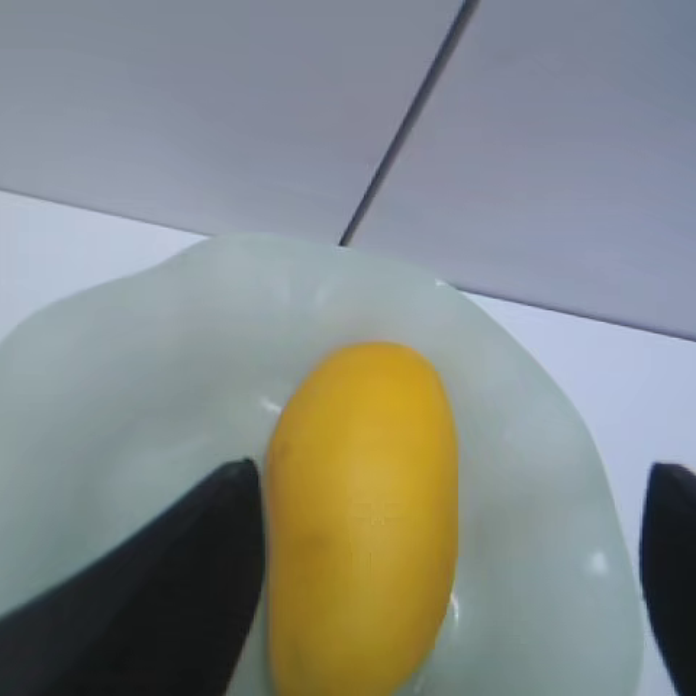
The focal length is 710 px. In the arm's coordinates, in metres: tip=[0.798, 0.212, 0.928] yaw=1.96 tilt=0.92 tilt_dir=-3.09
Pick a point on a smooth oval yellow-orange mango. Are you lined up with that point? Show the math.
Smooth oval yellow-orange mango: pixel (363, 456)
Going straight down, the gripper lands at: (296, 585)
Gap right in the picture ≈ 0.014 m
Gap up in the picture ≈ 0.036 m
Picture right, in the arm's axes = (cos(yaw), sin(yaw)) = (cos(1.96), sin(1.96)) = (-0.379, 0.925)
Picture up, in the arm's axes = (-sin(yaw), cos(yaw)) = (-0.925, -0.379)
Move = gap right × picture right + gap up × picture up = 0.014 × (-0.379, 0.925) + 0.036 × (-0.925, -0.379) = (-0.039, -0.001) m
Target = tip + move = (0.798, 0.212) + (-0.039, -0.001) = (0.759, 0.211) m
Distance to move = √((-0.039)² + (-0.001)²) = 0.039 m
Lined up (within 0.02 m)? 0.039 ≥ 0.02, so no
